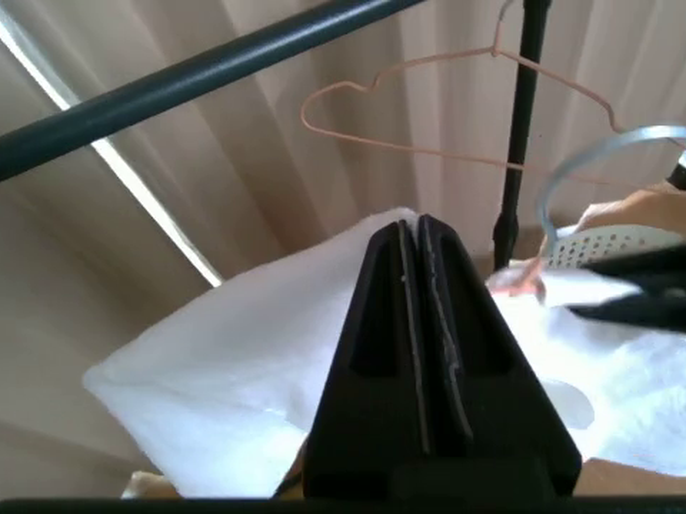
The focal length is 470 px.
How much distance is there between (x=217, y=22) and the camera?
1.803 feet

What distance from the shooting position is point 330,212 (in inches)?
34.29

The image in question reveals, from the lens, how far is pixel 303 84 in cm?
64.7

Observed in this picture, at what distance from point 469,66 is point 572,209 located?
0.82 metres

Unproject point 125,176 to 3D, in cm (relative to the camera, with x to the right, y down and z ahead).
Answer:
(-28.8, -10.8, 64.1)

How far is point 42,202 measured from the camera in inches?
24.05

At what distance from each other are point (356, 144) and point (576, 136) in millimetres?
611

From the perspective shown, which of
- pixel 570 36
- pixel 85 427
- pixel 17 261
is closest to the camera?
pixel 17 261

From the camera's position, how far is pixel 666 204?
149.1 cm

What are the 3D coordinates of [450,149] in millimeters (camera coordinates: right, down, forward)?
(206, -207, 884)

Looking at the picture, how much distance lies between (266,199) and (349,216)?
0.18 m

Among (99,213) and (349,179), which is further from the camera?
(349,179)

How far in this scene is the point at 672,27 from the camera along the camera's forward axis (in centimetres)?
92.5

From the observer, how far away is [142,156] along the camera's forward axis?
626 mm

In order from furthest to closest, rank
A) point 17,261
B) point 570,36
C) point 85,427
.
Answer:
point 85,427, point 570,36, point 17,261

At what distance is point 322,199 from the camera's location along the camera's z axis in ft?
2.74

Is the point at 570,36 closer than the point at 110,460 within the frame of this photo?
Yes

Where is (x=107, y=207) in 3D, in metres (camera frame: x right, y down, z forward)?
(-0.320, -0.068, 0.663)

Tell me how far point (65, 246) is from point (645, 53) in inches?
45.24

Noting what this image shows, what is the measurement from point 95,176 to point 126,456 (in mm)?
857

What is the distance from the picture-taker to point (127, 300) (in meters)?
0.81

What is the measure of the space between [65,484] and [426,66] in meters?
1.23

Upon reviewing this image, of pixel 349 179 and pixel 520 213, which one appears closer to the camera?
pixel 349 179
